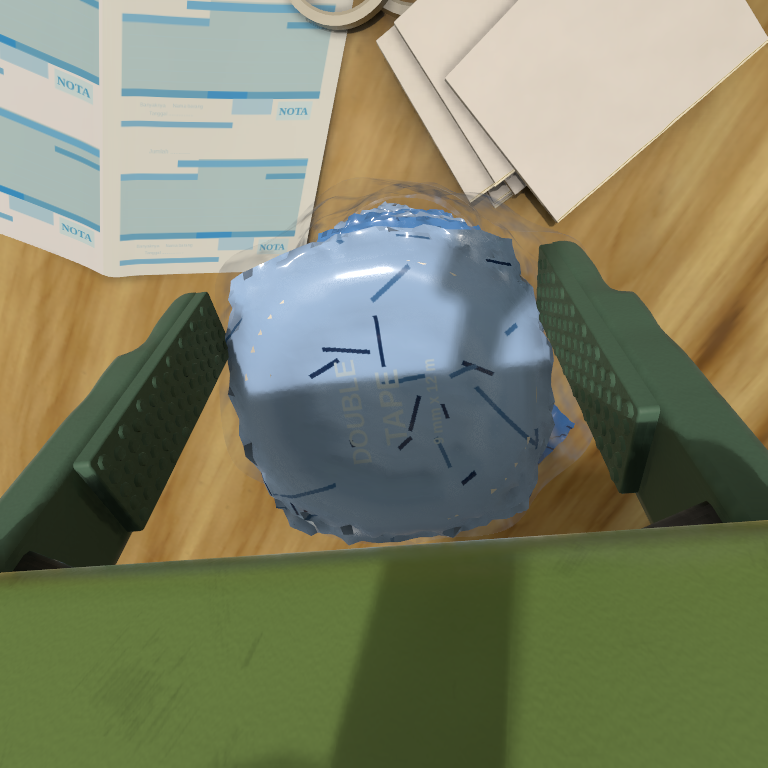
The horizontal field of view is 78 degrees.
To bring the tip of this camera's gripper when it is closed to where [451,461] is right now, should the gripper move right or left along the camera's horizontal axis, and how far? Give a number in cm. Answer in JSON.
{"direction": "right", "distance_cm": 2.6}

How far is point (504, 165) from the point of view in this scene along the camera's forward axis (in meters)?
0.335

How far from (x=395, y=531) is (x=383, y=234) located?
0.101m

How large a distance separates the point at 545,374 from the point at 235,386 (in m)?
0.099

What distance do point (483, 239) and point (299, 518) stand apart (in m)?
0.115

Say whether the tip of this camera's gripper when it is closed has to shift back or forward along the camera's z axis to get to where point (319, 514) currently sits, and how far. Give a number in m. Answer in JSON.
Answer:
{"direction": "forward", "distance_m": 0.023}

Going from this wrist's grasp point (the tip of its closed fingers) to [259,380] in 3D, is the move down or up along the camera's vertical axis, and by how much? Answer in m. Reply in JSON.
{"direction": "down", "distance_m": 0.025}

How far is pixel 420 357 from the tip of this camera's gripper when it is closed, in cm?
2.3

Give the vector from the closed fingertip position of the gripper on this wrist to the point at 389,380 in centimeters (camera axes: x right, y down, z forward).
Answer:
(0.5, 2.5, 0.6)

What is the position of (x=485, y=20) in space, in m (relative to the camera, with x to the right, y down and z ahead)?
(0.066, -0.237, 0.306)

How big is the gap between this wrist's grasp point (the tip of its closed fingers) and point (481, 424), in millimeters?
53

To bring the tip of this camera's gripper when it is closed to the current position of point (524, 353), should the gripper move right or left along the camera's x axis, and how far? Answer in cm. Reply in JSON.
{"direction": "right", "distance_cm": 4.5}

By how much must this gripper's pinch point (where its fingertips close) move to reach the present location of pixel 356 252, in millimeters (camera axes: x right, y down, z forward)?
(-5, -12, -9)

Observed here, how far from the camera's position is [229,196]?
0.394m

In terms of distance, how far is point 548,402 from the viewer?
0.149m

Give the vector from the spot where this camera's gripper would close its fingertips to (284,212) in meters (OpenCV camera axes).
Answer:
(-0.080, -0.118, 0.248)

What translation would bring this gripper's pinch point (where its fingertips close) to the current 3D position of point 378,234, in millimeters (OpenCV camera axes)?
(2, -17, -9)

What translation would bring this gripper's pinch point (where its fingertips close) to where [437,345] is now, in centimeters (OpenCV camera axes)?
(2.0, 1.4, 0.1)

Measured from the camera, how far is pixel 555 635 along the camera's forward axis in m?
0.040

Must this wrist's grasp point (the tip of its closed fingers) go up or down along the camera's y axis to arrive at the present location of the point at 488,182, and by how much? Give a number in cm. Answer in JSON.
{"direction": "up", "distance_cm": 12.3}
